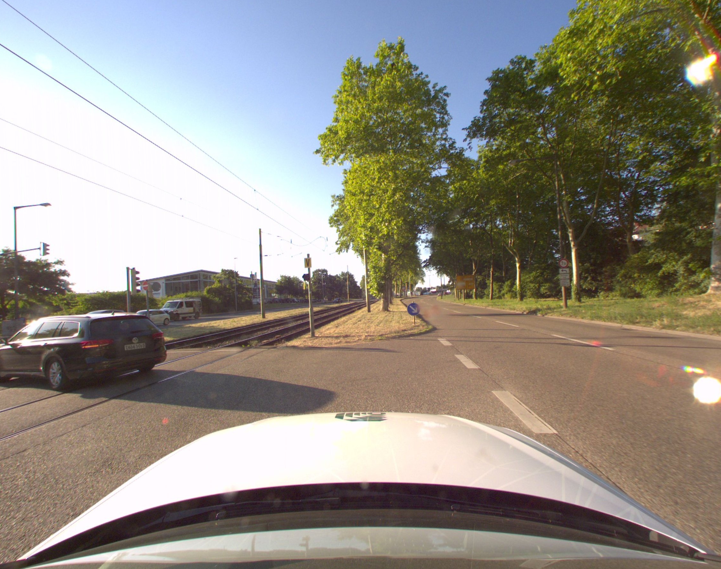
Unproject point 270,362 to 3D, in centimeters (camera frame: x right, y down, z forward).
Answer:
(-223, 190, 751)

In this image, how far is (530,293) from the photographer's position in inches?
1725

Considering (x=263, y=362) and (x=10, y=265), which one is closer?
(x=263, y=362)

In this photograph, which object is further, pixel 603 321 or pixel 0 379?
pixel 603 321

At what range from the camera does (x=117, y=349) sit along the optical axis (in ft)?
19.3

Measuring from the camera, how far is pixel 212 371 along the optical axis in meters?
6.85

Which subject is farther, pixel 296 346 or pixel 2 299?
pixel 2 299

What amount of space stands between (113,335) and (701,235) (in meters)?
26.8

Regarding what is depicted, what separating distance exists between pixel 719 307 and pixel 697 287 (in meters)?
13.2

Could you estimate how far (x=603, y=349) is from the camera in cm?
786

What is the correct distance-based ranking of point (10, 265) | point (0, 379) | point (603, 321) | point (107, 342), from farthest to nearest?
point (10, 265) > point (603, 321) > point (0, 379) > point (107, 342)

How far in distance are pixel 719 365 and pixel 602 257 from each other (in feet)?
102

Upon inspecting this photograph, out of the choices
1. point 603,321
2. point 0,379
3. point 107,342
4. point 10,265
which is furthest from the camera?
point 10,265

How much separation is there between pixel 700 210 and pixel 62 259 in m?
47.7

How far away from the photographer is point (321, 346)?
31.7 feet

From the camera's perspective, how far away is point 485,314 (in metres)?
22.4

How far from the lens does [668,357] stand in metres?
6.68

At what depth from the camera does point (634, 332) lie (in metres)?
10.8

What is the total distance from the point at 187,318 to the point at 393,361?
41265 mm

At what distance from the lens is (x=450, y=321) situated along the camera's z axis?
17654 millimetres

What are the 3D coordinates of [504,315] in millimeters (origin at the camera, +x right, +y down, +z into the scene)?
(9530, 2036, 20636)

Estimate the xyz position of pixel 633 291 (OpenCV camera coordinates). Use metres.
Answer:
(23.48, 0.66, 27.00)

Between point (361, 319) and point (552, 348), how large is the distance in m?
12.3
